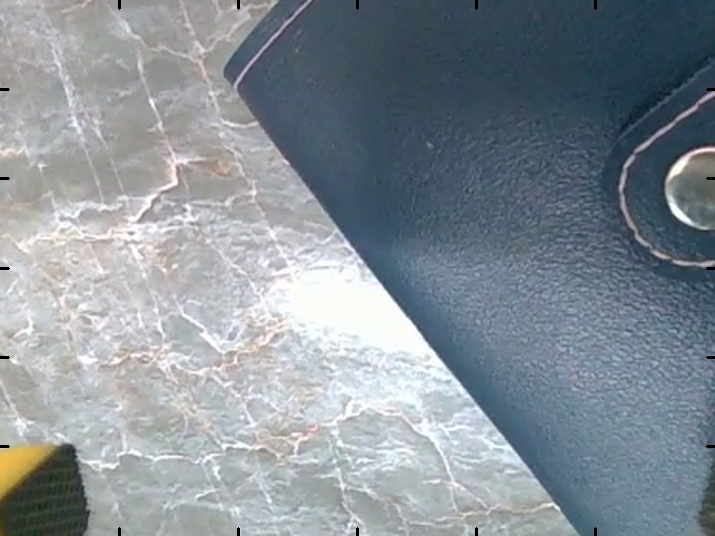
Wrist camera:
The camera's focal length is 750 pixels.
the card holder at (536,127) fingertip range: 4.8cm
